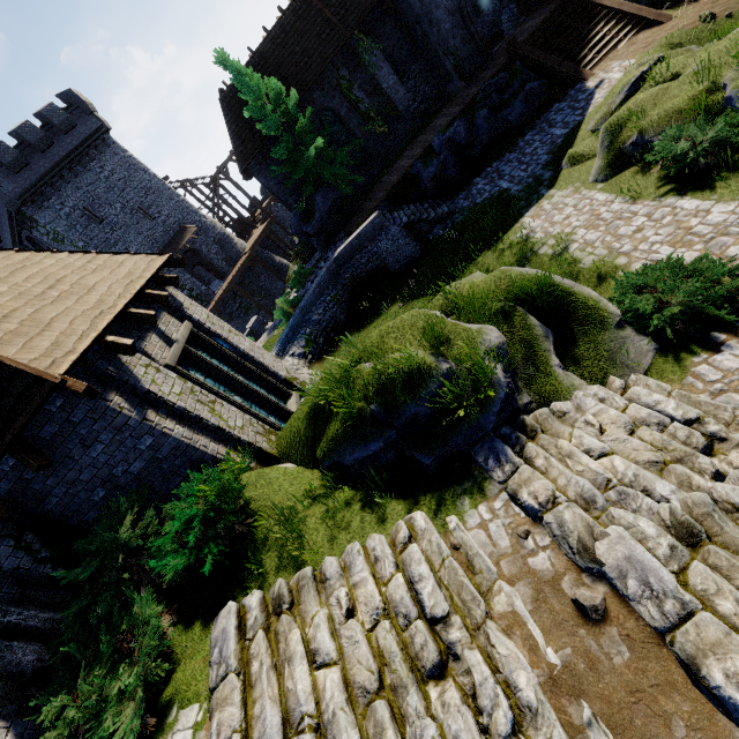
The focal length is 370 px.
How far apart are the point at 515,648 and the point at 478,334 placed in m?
4.38

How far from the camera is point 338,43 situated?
66.9 feet

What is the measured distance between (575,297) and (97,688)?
9657 millimetres

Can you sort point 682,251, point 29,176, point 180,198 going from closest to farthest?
point 682,251 → point 29,176 → point 180,198

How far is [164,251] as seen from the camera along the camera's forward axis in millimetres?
32781

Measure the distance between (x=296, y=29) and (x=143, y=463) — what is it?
2496 cm

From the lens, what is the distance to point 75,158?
29.2 meters

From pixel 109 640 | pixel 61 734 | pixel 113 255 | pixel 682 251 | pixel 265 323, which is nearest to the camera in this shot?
pixel 61 734

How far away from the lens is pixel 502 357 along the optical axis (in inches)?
251

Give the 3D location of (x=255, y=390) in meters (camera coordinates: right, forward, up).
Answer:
(-3.12, 10.14, -0.59)

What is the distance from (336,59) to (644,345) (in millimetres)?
23264

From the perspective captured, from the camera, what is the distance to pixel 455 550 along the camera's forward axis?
5145mm

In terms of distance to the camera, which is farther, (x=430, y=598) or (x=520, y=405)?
(x=520, y=405)

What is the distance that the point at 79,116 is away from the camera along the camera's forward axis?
96.9 ft

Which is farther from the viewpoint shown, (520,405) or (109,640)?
(520,405)

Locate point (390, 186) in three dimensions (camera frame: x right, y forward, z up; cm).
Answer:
(114, 1975, 978)

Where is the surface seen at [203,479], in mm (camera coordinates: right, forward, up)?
(-3011, 6715, -2004)

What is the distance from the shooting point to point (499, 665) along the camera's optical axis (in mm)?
3918

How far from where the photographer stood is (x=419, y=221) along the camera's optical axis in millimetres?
17719

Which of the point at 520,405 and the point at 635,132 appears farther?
the point at 635,132

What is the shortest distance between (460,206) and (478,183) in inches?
55.2

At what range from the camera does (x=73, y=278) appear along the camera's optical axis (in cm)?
824

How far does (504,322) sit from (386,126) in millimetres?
21174
